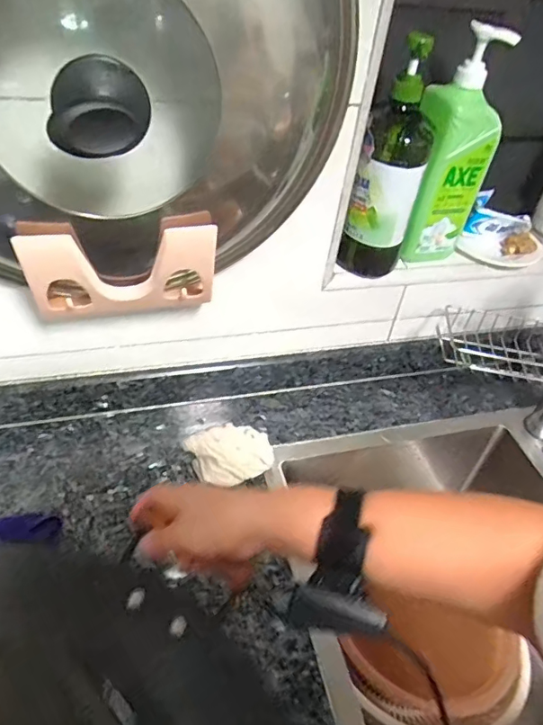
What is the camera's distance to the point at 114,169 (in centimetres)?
51.4

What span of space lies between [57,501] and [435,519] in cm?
46.4

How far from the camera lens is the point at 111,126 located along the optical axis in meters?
0.352

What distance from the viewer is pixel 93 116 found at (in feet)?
1.117

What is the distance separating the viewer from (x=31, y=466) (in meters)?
0.654

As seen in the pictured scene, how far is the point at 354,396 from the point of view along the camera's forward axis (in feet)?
2.656

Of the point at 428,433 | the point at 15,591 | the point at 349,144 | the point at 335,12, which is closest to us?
the point at 15,591

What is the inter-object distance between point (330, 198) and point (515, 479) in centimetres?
49.7

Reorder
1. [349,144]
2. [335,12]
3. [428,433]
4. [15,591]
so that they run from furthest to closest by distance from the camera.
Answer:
[428,433]
[349,144]
[335,12]
[15,591]

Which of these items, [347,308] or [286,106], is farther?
[347,308]

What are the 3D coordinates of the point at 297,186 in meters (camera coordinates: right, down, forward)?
(0.028, -0.191, 0.554)

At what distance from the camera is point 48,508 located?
614 millimetres

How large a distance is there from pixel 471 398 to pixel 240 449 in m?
0.409

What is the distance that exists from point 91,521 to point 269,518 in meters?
0.328

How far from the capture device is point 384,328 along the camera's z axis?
801 millimetres

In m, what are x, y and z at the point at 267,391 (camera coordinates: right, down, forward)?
(-0.006, 0.045, 0.786)

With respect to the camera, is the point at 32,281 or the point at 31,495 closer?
the point at 32,281

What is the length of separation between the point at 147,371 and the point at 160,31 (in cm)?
40.7

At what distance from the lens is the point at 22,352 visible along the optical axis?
65.9 centimetres

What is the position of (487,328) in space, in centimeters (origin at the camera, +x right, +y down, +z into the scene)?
(34.6, -5.4, 81.5)

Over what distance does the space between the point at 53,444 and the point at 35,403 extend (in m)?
0.060

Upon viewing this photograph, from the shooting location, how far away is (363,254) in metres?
0.691

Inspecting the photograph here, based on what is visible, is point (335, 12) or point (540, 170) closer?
point (335, 12)
